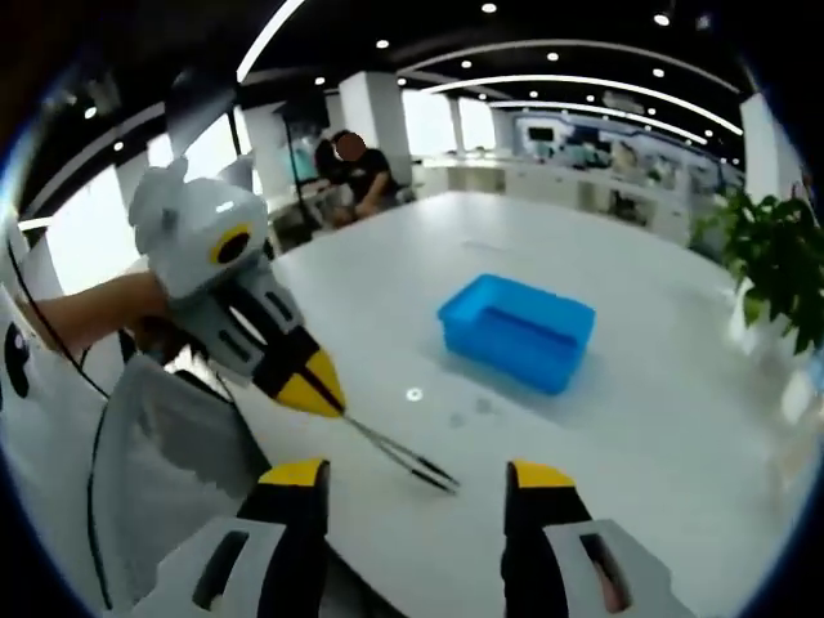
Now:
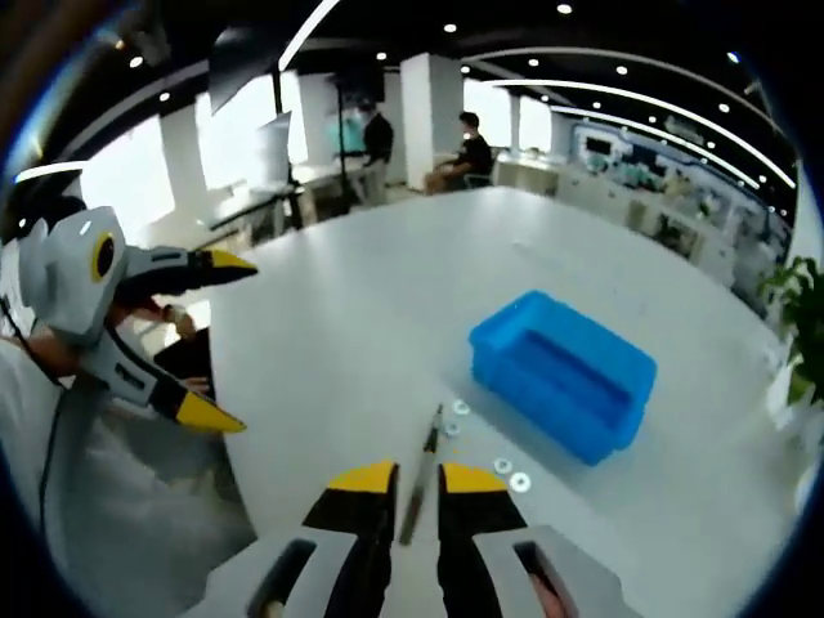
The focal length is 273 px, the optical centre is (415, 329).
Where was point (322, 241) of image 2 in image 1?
[292, 267]
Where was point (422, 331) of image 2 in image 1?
[399, 323]
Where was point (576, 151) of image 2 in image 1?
[520, 142]
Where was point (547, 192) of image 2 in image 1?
[497, 188]
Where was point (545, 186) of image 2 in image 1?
[494, 182]
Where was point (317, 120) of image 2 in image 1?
[268, 153]
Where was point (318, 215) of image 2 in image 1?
[282, 245]
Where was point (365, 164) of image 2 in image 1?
[320, 189]
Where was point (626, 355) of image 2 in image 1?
[567, 308]
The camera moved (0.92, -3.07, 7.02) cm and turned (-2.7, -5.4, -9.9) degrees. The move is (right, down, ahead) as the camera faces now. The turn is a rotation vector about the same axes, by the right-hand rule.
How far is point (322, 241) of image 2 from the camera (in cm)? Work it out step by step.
In image 1: (292, 267)
Lens distortion: too large to triangulate
Depth by eye ≈ 57.3 cm
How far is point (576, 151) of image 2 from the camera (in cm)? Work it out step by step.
In image 1: (520, 142)
Lens distortion: too large to triangulate
Depth by eye ≈ 396.4 cm
